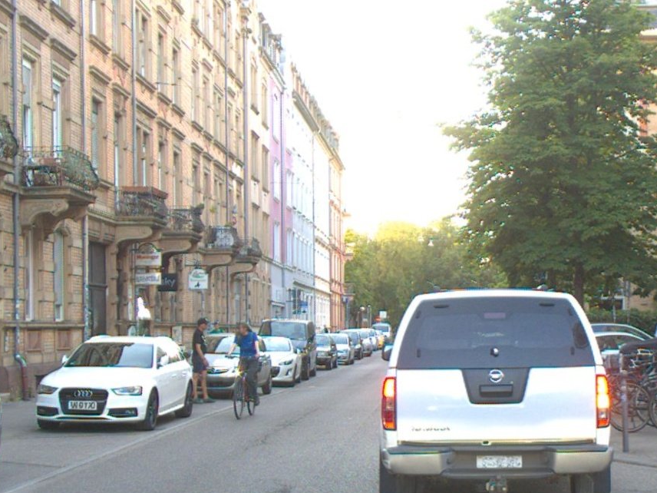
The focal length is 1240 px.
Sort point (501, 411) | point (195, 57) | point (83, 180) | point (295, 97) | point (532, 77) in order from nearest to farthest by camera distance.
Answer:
point (501, 411), point (83, 180), point (532, 77), point (195, 57), point (295, 97)

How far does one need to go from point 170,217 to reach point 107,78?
8.75 m

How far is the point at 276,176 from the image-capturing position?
71303mm

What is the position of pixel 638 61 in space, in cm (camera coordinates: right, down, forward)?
(828, -473, 3283)

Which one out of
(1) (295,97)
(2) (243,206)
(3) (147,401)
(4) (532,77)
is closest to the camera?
(3) (147,401)

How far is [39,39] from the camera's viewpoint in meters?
29.6

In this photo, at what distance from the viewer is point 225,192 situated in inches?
2146

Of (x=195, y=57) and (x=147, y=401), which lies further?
(x=195, y=57)

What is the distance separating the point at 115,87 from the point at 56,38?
5438 mm

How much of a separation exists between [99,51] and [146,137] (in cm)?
633

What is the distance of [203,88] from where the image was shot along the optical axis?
1963 inches

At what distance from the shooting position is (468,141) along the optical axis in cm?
3729

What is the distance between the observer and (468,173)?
36.8 metres

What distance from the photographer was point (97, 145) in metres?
35.2

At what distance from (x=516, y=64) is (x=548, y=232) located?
5197 mm

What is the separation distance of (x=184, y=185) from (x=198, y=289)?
11.9ft

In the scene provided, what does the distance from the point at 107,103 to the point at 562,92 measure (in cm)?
1268

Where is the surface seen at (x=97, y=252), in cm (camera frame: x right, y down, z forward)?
(-633, 18, 3500)

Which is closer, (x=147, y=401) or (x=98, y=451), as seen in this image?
(x=98, y=451)

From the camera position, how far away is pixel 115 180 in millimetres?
36224

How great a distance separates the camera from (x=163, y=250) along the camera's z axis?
137 feet

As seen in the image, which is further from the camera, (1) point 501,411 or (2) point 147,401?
(2) point 147,401

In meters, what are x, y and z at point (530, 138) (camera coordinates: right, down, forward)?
(6.22, -3.17, 38.02)
